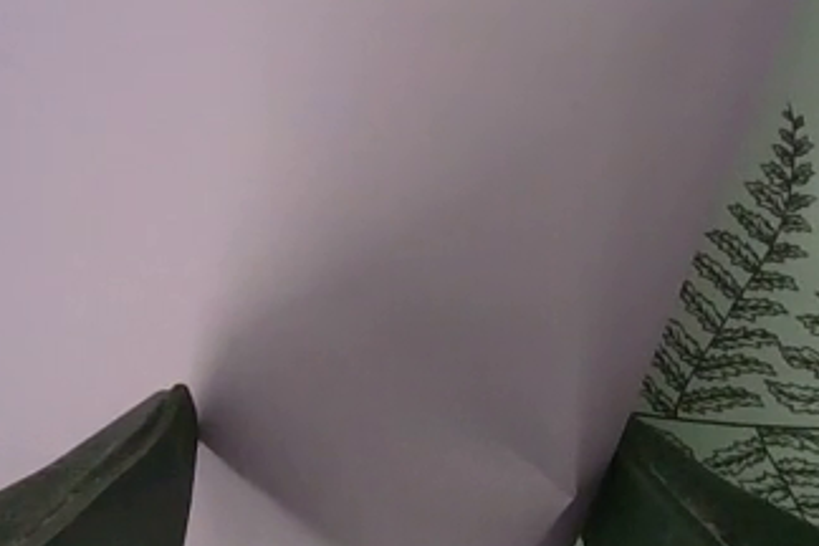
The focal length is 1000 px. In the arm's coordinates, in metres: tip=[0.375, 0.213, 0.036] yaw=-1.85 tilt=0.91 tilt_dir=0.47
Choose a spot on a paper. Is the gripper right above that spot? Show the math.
Paper: pixel (291, 21)
Spot straight below the gripper: (382, 419)
Gap right in the image ≈ -0.017 m
Gap up in the image ≈ 0.057 m
Image right, in the arm's axes = (cos(yaw), sin(yaw)) = (cos(-1.85), sin(-1.85)) = (-0.276, -0.961)
Image up, in the arm's axes = (-sin(yaw), cos(yaw)) = (0.961, -0.276)
Move = gap right × image right + gap up × image up = -0.017 × (-0.276, -0.961) + 0.057 × (0.961, -0.276) = (0.059, 0.001) m
Target = tip + move = (0.375, 0.213) + (0.059, 0.001) = (0.434, 0.214) m
Distance to move = √(0.059² + 0.001²) = 0.059 m
Lined up (within 0.02 m)? 0.059 ≥ 0.02, so no
